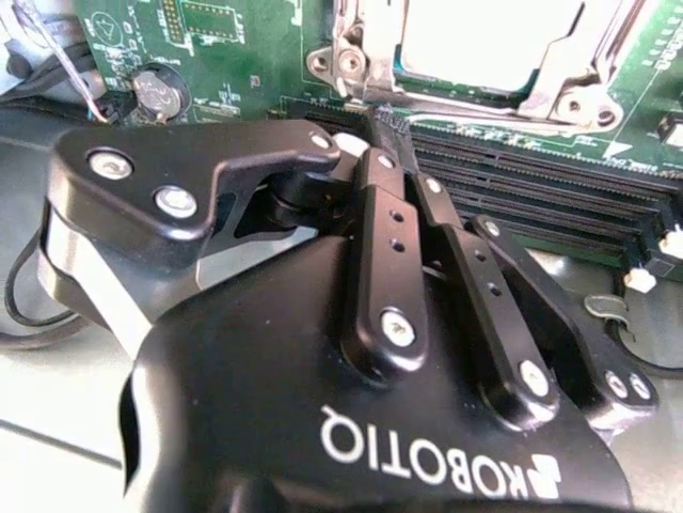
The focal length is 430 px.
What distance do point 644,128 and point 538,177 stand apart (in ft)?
0.11

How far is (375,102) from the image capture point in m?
0.15

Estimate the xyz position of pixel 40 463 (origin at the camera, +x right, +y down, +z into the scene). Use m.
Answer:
(-0.086, 0.059, 0.120)

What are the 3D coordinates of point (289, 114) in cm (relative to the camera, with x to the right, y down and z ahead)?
(-2.0, -5.4, 16.4)

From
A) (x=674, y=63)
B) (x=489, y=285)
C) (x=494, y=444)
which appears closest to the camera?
(x=494, y=444)

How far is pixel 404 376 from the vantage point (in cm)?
6.1

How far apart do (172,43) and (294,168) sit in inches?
3.78

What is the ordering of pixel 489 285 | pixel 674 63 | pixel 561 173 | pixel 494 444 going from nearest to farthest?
pixel 494 444
pixel 489 285
pixel 674 63
pixel 561 173

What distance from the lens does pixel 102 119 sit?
0.17m

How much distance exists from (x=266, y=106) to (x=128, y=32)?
2.25 inches

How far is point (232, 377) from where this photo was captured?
0.171 feet

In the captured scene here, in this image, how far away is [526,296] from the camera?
3.85 inches

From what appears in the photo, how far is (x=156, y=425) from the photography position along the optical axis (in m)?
0.05

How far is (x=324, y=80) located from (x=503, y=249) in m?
0.09

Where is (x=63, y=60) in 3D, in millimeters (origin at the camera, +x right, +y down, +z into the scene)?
(-99, -69, 149)

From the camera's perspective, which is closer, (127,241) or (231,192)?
(127,241)

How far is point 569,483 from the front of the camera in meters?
0.06

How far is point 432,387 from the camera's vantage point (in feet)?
0.21

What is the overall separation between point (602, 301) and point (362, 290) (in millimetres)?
142

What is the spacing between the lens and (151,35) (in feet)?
0.51

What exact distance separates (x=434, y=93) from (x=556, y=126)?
1.59 inches

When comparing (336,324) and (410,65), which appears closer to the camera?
(336,324)

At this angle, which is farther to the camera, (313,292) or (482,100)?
(482,100)
